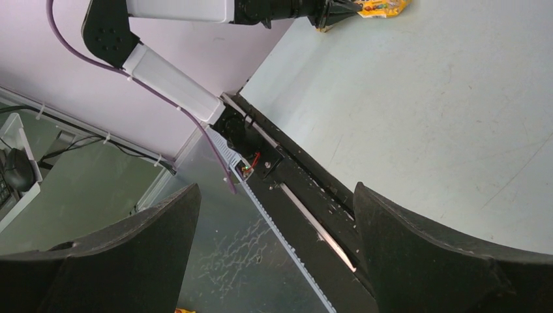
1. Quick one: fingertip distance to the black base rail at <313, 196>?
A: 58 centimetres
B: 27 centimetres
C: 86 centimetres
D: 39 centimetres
D
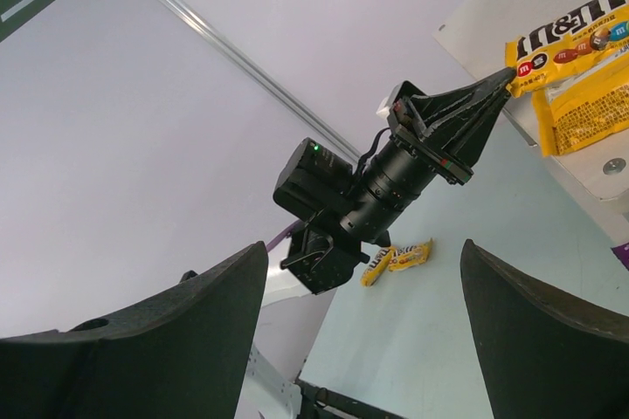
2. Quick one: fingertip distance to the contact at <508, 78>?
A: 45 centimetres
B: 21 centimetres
B
